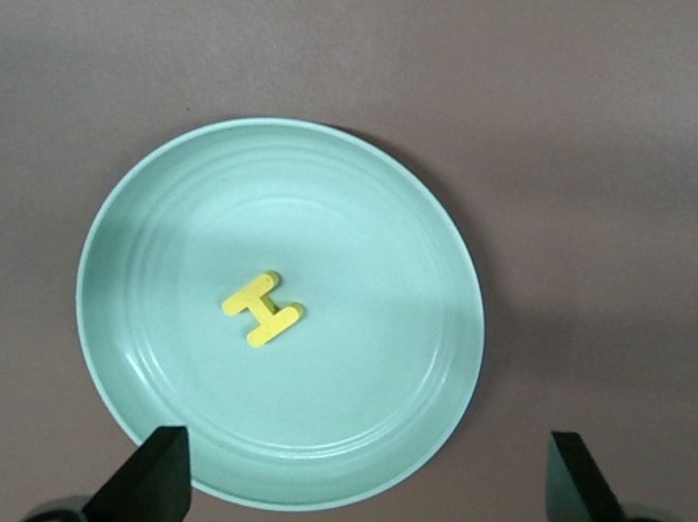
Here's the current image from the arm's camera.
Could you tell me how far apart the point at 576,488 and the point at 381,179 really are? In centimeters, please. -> approximately 18.7 centimeters
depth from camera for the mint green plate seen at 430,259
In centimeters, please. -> approximately 29.4 centimeters
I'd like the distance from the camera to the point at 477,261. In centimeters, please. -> approximately 30.2 centimeters
